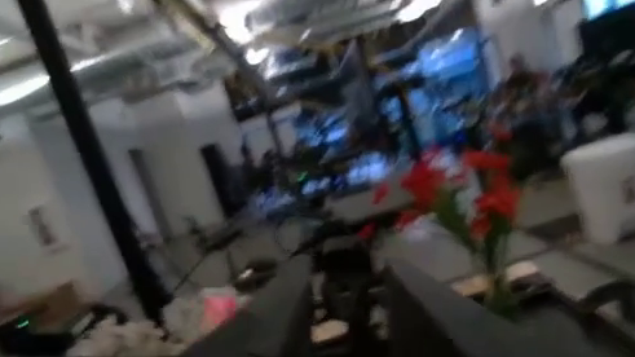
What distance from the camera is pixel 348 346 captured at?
79.2cm

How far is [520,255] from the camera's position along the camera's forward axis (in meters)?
2.893

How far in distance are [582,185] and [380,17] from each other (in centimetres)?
387.7

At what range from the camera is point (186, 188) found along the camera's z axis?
19.135 feet

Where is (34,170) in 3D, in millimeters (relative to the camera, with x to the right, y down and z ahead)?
(-3501, -103, 5094)

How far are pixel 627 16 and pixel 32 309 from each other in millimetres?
7165

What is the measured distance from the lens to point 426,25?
5.835 metres

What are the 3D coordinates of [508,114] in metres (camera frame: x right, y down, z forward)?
(2.323, -0.773, 5.149)

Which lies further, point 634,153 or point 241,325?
point 634,153

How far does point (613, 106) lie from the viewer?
14.696 feet

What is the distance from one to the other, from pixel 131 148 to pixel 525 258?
4.930 metres

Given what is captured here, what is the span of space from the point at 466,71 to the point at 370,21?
1460 millimetres

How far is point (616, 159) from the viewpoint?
2625mm

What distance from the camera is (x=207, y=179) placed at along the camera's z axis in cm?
589.4

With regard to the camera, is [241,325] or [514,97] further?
[514,97]

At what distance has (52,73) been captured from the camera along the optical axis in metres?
0.712

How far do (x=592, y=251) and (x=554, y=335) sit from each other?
241.8 centimetres

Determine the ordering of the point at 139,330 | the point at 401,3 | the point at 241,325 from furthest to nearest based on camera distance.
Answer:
the point at 401,3
the point at 139,330
the point at 241,325

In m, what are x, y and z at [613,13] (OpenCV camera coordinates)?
(2.943, -1.636, 4.258)

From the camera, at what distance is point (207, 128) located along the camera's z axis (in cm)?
586.5

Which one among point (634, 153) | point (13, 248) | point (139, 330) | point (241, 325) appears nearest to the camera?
point (241, 325)

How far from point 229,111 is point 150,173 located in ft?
4.540
